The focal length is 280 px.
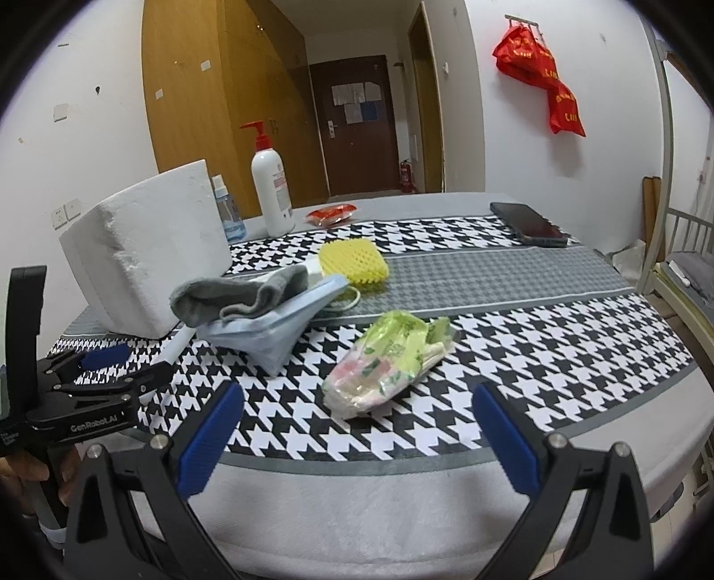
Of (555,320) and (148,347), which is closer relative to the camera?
(555,320)

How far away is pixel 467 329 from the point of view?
0.656ft

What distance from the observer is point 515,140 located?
3.275 ft

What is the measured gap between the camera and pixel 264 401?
0.170 meters

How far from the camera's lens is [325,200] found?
11.374ft

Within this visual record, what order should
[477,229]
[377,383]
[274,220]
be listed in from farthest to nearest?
1. [274,220]
2. [477,229]
3. [377,383]

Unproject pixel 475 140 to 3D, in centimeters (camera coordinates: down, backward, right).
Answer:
(-85.3, -114.6, 61.2)

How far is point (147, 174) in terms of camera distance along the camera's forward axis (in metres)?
1.127

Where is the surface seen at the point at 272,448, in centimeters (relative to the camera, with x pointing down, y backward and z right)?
(8.5, -13.9, -5.0)

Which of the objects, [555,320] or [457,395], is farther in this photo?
[555,320]

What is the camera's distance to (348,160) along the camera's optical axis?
3460 mm

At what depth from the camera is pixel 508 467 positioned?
2.72 inches

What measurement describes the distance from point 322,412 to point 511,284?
209mm

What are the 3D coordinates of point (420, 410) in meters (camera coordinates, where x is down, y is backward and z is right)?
(0.063, -0.150, 0.037)

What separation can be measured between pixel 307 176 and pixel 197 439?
2.969m

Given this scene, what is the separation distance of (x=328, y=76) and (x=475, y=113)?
2871mm

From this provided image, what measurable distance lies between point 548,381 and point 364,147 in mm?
3884

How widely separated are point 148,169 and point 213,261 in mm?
1537

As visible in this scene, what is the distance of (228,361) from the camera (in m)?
0.206

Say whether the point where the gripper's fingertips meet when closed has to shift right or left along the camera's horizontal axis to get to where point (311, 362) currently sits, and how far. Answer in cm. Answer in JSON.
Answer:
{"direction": "left", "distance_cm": 3.5}

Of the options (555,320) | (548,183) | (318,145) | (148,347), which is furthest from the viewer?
(318,145)

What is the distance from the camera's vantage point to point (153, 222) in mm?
216

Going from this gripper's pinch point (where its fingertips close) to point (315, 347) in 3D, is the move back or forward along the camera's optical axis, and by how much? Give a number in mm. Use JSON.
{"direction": "forward", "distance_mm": 78}

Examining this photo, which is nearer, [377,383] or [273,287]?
[377,383]

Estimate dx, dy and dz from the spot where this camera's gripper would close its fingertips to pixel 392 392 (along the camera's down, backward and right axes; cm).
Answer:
(1.0, -0.8, 1.7)

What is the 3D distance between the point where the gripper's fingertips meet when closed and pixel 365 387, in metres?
0.015

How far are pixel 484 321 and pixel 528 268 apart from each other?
0.115 meters
